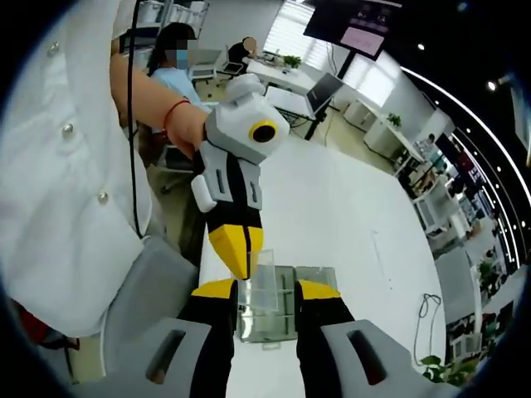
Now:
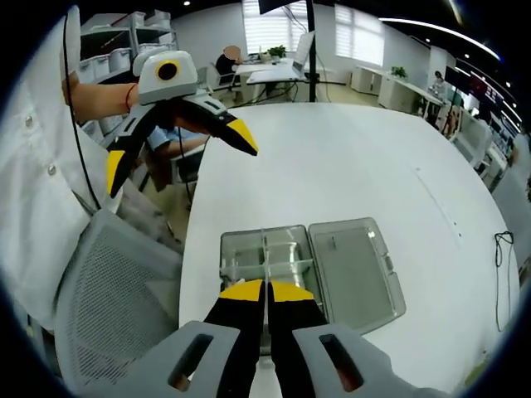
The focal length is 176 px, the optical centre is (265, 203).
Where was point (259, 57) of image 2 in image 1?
[273, 59]
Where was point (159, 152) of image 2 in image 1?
[156, 136]
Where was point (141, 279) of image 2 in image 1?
[171, 289]
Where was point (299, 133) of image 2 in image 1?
[295, 177]
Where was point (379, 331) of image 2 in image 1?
hidden
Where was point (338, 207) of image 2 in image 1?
[311, 253]
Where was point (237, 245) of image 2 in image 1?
hidden
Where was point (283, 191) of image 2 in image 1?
[277, 232]
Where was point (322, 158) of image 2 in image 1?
[309, 209]
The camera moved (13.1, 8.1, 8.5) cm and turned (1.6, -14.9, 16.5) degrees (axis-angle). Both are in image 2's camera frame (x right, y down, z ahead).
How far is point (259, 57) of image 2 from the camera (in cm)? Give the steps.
Match in image 1: (273, 59)
Lens distortion: too large to triangulate
Depth ≈ 227.9 cm
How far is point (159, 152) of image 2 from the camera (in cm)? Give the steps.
Match in image 1: (156, 136)
Lens distortion: too large to triangulate
Depth ≈ 73.4 cm
